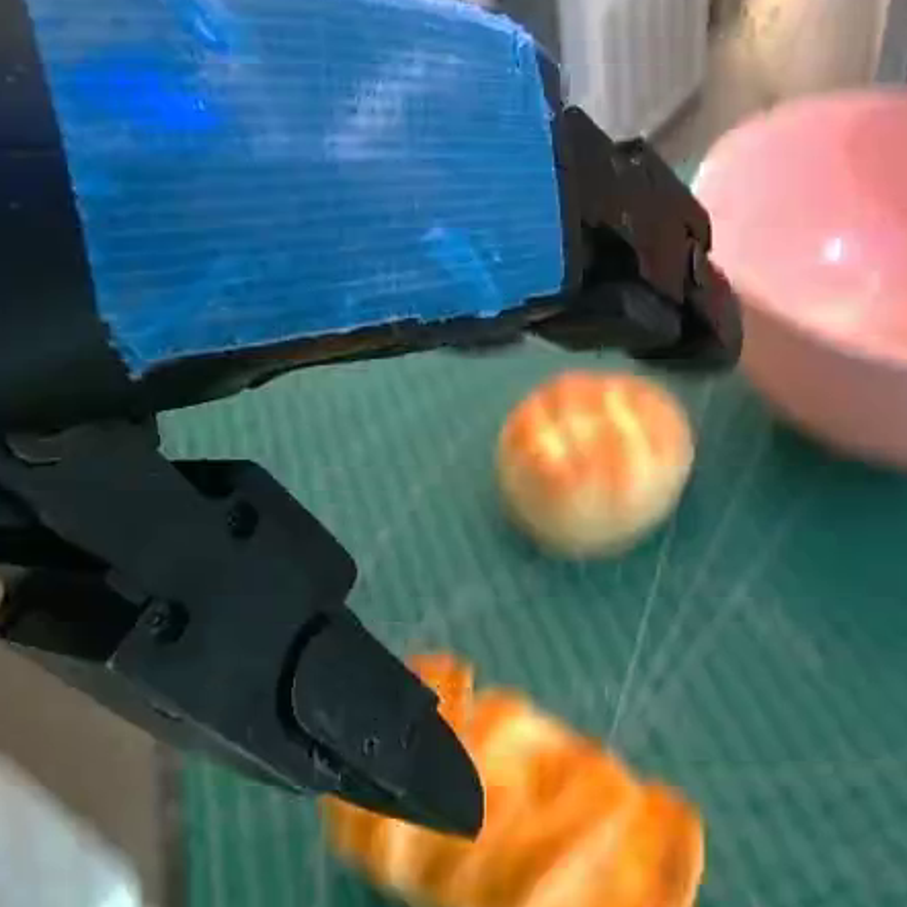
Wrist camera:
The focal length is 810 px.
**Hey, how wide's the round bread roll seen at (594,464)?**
About 7.5 cm

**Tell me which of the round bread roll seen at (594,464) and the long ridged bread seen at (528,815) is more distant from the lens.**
The round bread roll

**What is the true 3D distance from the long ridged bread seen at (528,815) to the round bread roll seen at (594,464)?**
About 12.7 cm

